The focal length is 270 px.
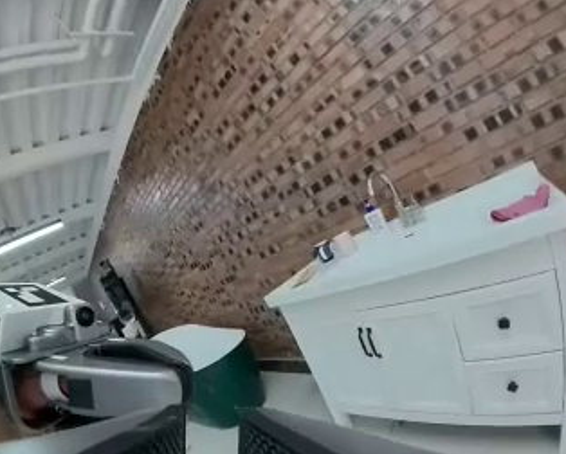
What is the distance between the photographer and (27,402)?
0.109 meters

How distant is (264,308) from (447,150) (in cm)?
163.7

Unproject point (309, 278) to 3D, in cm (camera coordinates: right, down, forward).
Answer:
(12.0, 22.6, 121.6)

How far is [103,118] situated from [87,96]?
1.304 ft

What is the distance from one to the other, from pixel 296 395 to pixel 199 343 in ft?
2.739

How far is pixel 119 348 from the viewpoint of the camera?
151 mm

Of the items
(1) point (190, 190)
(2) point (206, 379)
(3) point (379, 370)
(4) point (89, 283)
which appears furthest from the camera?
(4) point (89, 283)

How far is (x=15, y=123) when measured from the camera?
1.967 meters

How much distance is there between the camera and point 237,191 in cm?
200.0

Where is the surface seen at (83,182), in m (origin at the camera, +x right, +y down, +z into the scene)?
(-2.849, -0.753, 3.324)

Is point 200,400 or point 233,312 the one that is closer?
point 200,400

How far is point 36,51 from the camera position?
5.232 feet

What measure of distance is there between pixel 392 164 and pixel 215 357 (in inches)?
59.90

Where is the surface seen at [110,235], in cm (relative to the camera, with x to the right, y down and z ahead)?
(-280.9, 6.1, 391.0)

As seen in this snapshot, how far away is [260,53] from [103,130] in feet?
8.228

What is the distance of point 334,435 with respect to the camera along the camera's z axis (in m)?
0.071

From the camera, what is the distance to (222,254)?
2.276 meters

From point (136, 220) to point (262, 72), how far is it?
96.19 inches

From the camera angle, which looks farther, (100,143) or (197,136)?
(100,143)

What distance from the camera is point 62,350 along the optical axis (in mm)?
133

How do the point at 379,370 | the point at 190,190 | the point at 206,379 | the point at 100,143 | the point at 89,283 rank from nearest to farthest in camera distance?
the point at 379,370
the point at 206,379
the point at 190,190
the point at 100,143
the point at 89,283

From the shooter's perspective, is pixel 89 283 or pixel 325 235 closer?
pixel 325 235

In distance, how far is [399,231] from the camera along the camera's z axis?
1174mm
